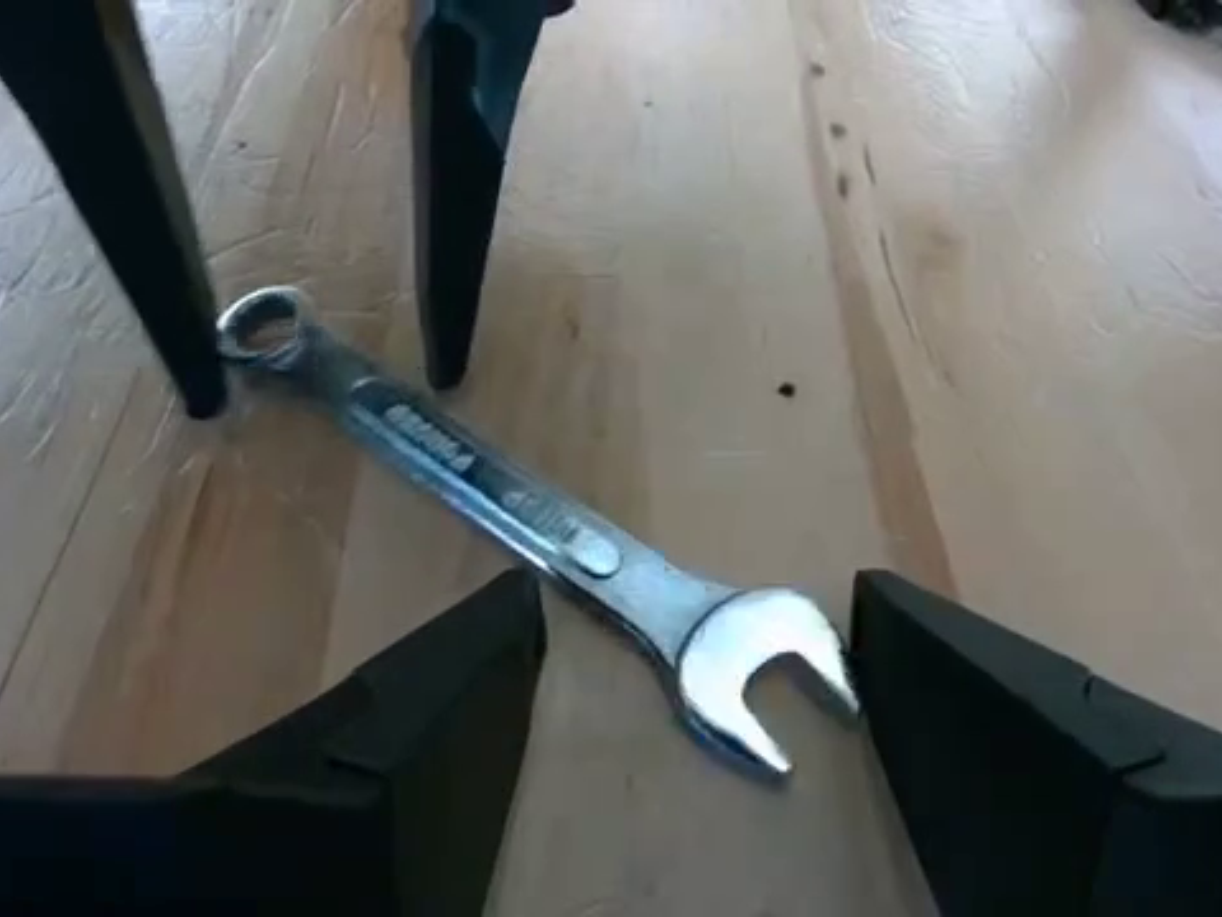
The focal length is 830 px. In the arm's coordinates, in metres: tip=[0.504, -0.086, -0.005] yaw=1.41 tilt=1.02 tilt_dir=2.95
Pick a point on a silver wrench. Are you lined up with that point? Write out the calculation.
Silver wrench: pixel (548, 520)
Spot straight below the gripper: (705, 608)
Gap right in the picture ≈ -0.021 m
Gap up in the picture ≈ 0.012 m
Picture right, in the arm's axes = (cos(yaw), sin(yaw)) = (cos(1.41), sin(1.41)) = (0.160, 0.987)
Picture up, in the arm's axes = (-sin(yaw), cos(yaw)) = (-0.987, 0.160)
Move = gap right · picture right + gap up · picture up = -0.021 · (0.160, 0.987) + 0.012 · (-0.987, 0.160) = (-0.015, -0.019) m
Target = tip + move = (0.504, -0.086) + (-0.015, -0.019) = (0.489, -0.105) m
Length of the move = √((-0.015)² + (-0.019)²) = 0.024 m
Lined up (within 0.02 m)? 0.024 ≥ 0.02, so no
